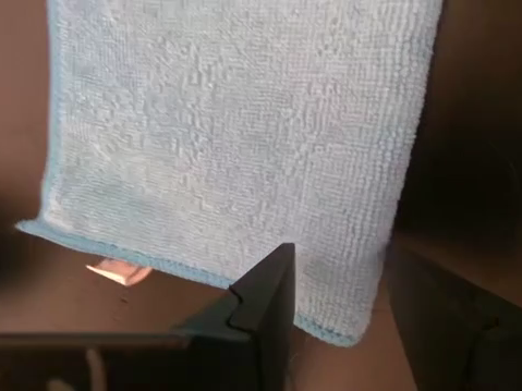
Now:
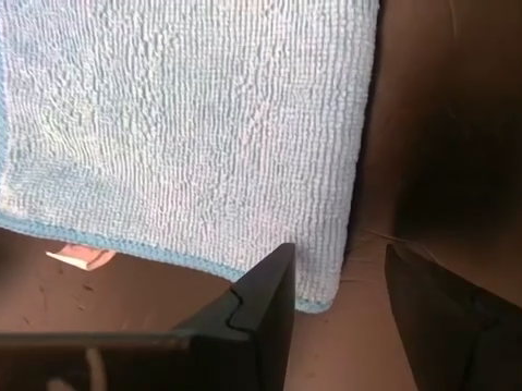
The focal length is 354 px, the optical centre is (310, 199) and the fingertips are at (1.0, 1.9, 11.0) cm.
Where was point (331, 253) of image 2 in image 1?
[366, 288]
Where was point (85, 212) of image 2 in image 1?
[127, 230]
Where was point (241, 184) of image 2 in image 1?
[281, 213]
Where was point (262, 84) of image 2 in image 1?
[310, 119]
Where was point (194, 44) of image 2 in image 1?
[246, 77]
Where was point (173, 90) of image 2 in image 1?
[222, 119]
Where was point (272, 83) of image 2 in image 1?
[321, 118]
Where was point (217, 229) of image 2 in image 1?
[254, 255]
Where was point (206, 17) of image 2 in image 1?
[260, 53]
